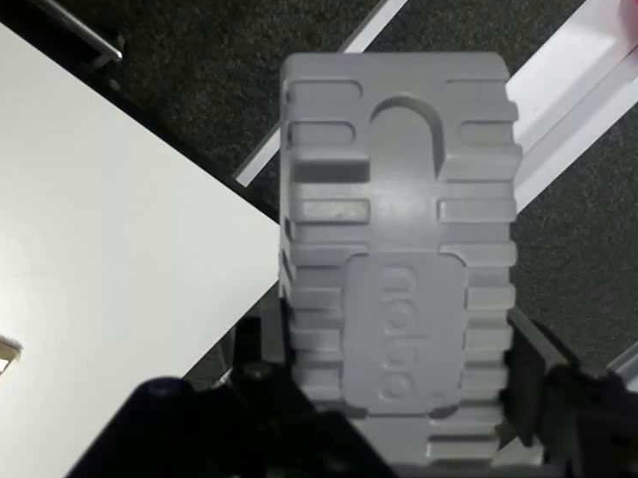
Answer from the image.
the spot at (601, 174) depth (from camera) - 1478 millimetres.
deeper of the spot at (53, 157) and the spot at (354, 7) - The spot at (354, 7).
the spot at (78, 133) distance from the spot at (529, 440) - 312 millimetres.
the spot at (529, 440) camera distance - 142 millimetres.
